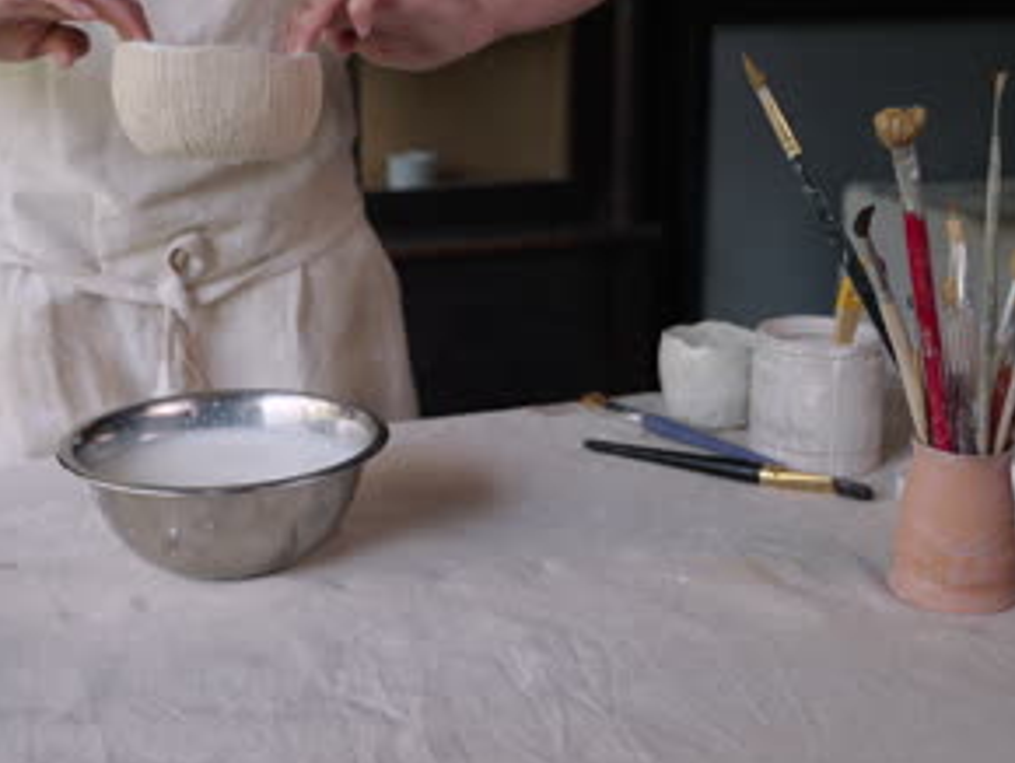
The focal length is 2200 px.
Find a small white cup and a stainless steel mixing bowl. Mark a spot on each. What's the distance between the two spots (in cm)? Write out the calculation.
Small white cup: at (817, 397), depth ≈ 142.5 cm
Stainless steel mixing bowl: at (225, 509), depth ≈ 124.7 cm
Offset in the image plane ≈ 36.9 cm
Depth offset = 142.5 - 124.7 = 17.8 cm
Total distance = √(offset in the image plane² + depth offset²) = √(36.9² + 17.8²) = 41.0 cm
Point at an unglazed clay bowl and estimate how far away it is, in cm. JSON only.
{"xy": [215, 99], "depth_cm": 144.0}
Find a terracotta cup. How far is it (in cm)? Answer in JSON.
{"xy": [957, 533], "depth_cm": 124.4}
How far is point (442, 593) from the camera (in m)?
1.275
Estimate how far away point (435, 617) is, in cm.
124.7
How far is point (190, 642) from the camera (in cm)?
121.8
